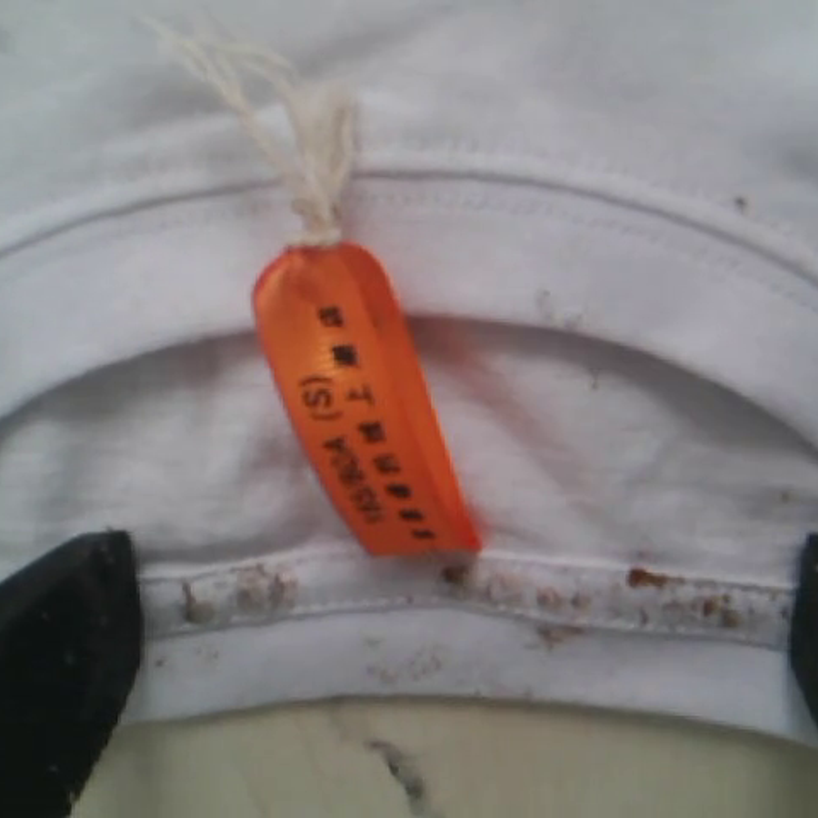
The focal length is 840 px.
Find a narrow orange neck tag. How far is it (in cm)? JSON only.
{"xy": [329, 319], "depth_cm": 8.9}
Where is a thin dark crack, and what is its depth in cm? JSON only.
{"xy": [397, 762], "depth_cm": 13.0}
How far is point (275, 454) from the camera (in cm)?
11.0
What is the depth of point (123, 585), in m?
0.113
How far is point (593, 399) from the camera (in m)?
0.109
